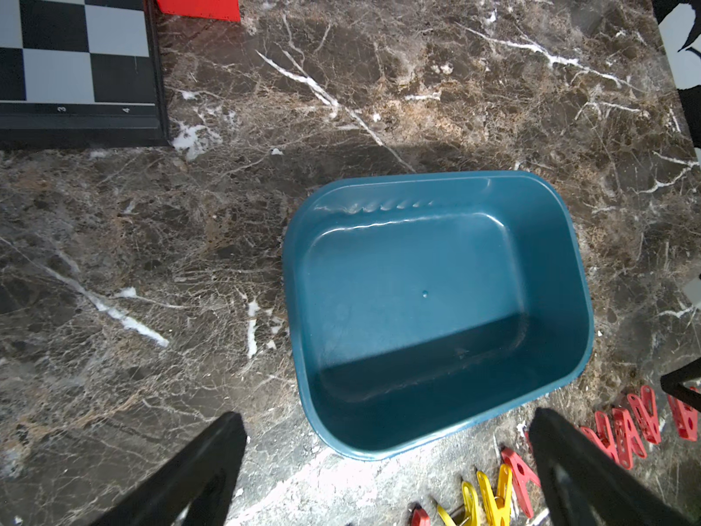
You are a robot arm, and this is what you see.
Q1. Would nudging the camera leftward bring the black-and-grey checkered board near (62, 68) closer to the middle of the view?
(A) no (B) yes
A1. (B)

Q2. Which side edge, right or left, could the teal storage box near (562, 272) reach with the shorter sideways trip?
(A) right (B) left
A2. (A)

